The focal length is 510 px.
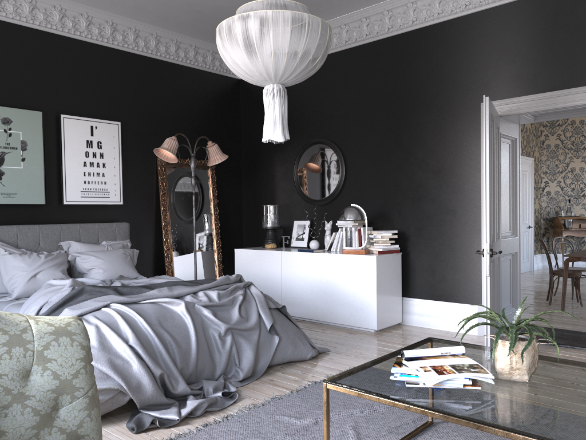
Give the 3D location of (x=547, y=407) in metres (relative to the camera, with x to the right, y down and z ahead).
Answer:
(1.03, 0.72, 2.06)

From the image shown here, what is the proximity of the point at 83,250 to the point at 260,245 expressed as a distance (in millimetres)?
2792

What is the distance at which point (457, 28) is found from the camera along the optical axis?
18.5 feet

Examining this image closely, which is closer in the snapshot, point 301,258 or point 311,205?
point 301,258

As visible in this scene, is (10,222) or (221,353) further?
(10,222)

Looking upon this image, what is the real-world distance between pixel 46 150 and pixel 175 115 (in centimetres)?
192

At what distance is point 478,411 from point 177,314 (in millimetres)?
2643

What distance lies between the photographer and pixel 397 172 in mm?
6222

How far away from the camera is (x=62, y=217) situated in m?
6.01

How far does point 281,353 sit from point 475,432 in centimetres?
189

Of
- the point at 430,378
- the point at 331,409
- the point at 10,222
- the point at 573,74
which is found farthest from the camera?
the point at 10,222

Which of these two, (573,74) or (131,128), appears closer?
(573,74)

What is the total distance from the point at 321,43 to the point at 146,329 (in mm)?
2351

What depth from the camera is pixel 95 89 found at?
20.7 feet

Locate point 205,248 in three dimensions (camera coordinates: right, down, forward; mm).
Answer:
(-1276, 274, 7417)

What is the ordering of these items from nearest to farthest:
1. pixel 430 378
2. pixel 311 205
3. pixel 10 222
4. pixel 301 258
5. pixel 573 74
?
pixel 430 378 → pixel 573 74 → pixel 10 222 → pixel 301 258 → pixel 311 205

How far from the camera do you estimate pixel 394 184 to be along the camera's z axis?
246 inches

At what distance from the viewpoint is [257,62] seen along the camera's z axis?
3.21 meters

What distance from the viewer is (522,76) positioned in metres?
5.21

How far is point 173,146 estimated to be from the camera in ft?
20.5

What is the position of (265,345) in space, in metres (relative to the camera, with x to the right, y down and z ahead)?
(-0.24, 1.01, 4.44)

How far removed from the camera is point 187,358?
152 inches

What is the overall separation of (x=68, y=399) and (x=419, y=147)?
497 cm
